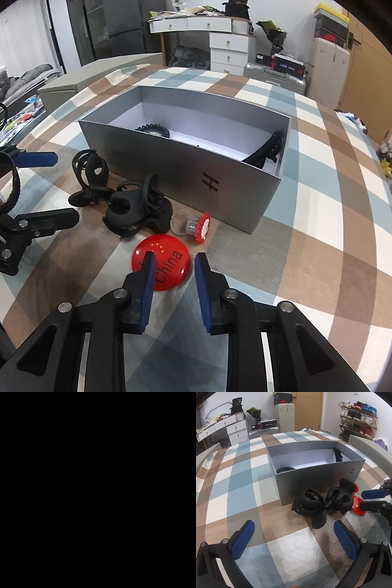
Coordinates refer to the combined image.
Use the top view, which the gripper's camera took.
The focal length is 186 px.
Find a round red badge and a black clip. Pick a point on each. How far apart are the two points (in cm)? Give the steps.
Round red badge: at (167, 271), depth ≈ 12.3 cm
Black clip: at (266, 150), depth ≈ 14.6 cm
Gap across the image ≈ 12.9 cm
Depth gap = 14.6 - 12.3 = 2.3 cm
Total distance = sqrt(gap across the image^2 + depth gap^2) = sqrt(12.9^2 + 2.3^2) = 13.1 cm
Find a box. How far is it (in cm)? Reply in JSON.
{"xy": [185, 168], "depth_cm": 12.5}
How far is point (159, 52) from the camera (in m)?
1.447
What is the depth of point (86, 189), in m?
0.146
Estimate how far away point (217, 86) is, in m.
0.339
